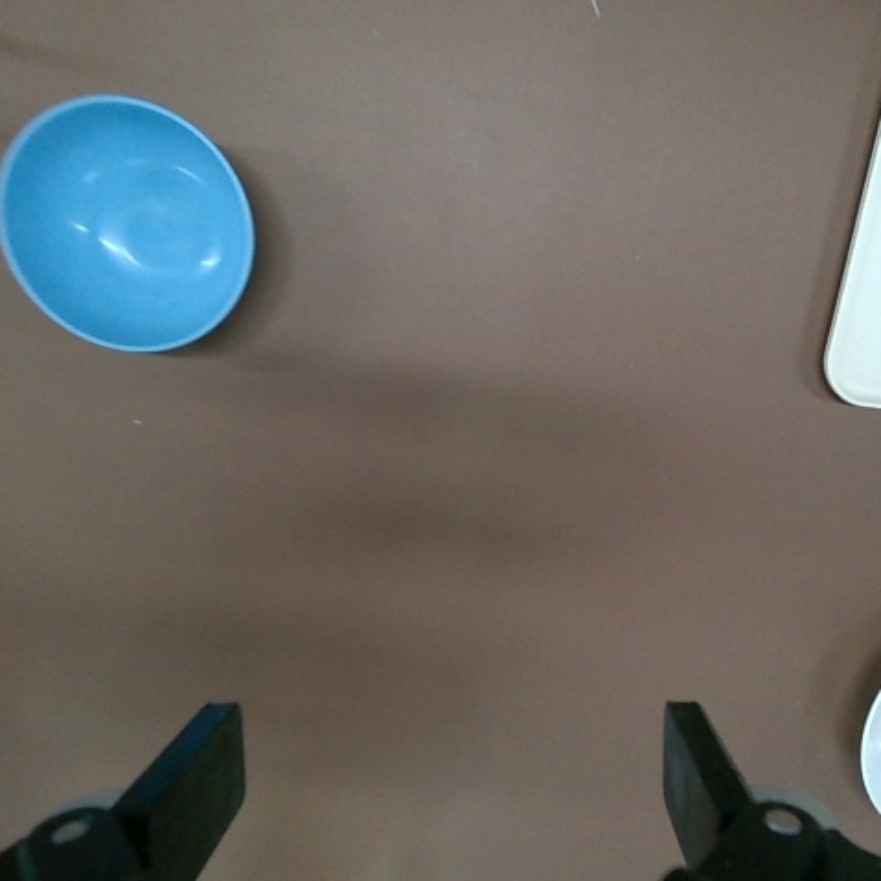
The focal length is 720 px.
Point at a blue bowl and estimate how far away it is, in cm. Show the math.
Position in the image: (124, 223)
Edges: (40, 307), (206, 140)
Span in the image = sqrt((206 - 40)^2 + (307 - 140)^2) = 235 px
Physical span: about 13.2 cm
Distance from the camera = focal length * physical span / span in the image = 720 * 13.2 / 235 = 40.4 cm
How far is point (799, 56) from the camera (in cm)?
44.1
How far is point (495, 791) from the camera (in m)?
0.565
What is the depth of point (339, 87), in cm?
42.7
